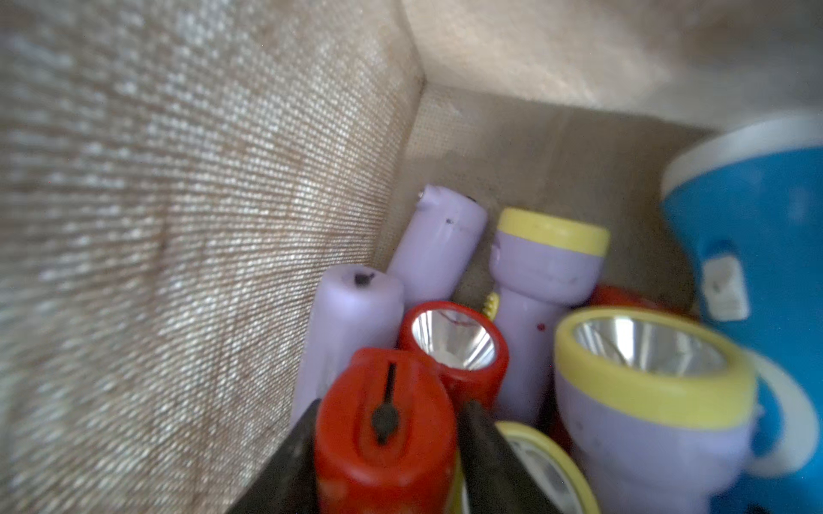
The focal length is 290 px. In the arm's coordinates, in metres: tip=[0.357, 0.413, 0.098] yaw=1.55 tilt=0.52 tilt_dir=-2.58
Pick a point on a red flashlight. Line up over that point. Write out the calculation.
Red flashlight: pixel (383, 445)
Going straight down, the gripper lands at: (400, 416)
Gap right in the picture ≈ 0.004 m
Gap up in the picture ≈ 0.007 m (measured in the arm's xy plane; from this camera angle, the point appears below the landing spot)
Picture right, in the arm's axes = (cos(yaw), sin(yaw)) = (cos(1.55), sin(1.55)) = (0.021, 1.000)
Picture up, in the arm's axes = (-sin(yaw), cos(yaw)) = (-1.000, 0.021)
Move = gap right · picture right + gap up · picture up = 0.004 · (0.021, 1.000) + 0.007 · (-1.000, 0.021) = (-0.007, 0.004) m
Goal = tip + move = (0.357, 0.413) + (-0.007, 0.004) = (0.350, 0.417) m
Length of the move = √((-0.007)² + 0.004²) = 0.008 m
Lined up already (within 0.02 m)? 0.008 < 0.02, so yes
